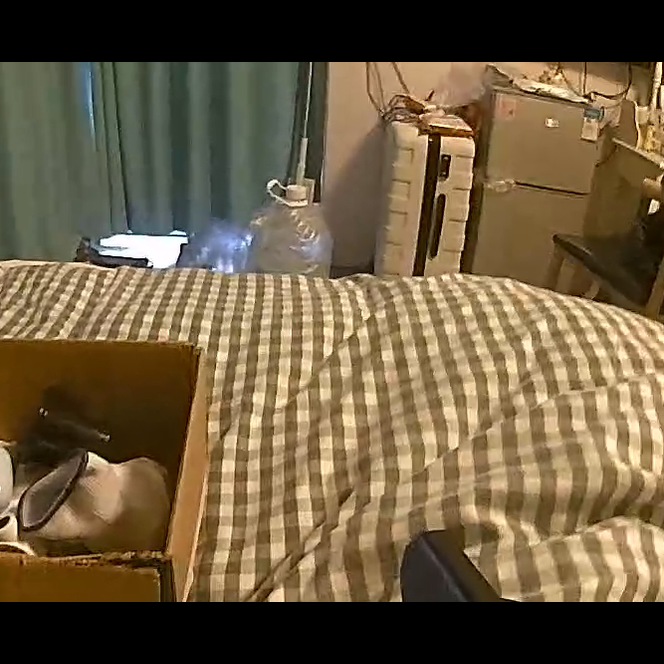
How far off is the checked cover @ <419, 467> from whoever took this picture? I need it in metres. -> 0.4 m
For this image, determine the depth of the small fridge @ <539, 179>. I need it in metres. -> 2.0 m
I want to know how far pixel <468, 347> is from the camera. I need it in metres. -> 0.5 m
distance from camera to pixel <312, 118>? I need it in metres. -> 2.3 m
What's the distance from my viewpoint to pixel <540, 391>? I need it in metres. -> 0.4 m
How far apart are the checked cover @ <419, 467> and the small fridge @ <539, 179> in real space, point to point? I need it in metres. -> 1.8 m
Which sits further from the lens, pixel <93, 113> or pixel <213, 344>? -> Pixel <93, 113>
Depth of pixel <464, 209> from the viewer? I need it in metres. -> 2.0 m
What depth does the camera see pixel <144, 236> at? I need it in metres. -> 2.5 m
